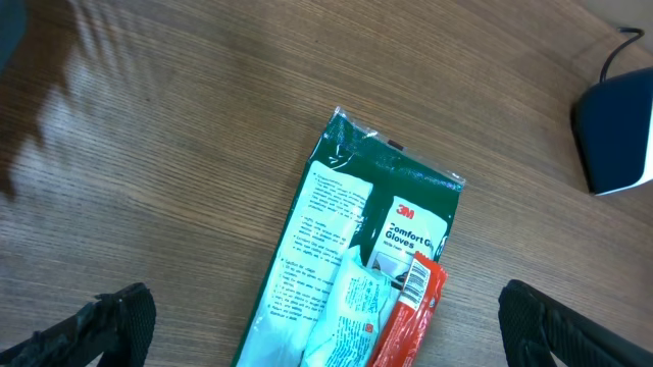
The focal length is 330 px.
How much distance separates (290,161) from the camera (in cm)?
25.8

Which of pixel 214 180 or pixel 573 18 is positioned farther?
pixel 573 18

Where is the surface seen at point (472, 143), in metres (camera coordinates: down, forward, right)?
(-0.040, 0.321, 0.142)

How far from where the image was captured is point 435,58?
1.049 feet

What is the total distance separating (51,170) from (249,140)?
126mm

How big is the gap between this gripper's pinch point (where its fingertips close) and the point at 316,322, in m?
0.149

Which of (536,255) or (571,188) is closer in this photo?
(536,255)

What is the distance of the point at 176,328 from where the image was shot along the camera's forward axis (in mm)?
217

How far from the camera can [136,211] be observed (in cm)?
21.9

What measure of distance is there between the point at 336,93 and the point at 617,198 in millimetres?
358

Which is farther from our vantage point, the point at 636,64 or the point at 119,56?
the point at 636,64

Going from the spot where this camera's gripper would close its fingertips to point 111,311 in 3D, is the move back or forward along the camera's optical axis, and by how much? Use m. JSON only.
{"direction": "back", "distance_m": 0.020}

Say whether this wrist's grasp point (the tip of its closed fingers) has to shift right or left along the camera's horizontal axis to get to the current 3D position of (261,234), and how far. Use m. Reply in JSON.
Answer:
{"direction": "left", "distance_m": 0.047}

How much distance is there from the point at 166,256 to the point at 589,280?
16.18 inches

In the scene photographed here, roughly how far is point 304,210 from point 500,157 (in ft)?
0.702

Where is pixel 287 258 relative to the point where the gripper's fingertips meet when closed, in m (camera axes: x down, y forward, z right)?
(0.019, 0.139, -0.027)

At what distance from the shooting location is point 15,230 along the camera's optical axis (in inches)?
7.76

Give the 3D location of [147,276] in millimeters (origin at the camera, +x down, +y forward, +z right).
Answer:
(61, 216, -118)

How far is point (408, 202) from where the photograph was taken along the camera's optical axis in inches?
10.68

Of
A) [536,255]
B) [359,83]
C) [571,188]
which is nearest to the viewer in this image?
[359,83]

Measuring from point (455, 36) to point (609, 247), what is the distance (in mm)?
290

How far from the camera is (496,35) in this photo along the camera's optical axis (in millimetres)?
352

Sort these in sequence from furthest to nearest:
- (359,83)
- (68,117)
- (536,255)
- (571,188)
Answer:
1. (571,188)
2. (536,255)
3. (359,83)
4. (68,117)

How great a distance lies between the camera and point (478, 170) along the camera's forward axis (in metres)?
0.318

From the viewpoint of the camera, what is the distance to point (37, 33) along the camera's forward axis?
214mm

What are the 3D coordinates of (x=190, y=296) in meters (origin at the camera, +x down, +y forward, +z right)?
(0.076, 0.223, -0.093)

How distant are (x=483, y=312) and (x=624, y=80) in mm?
271
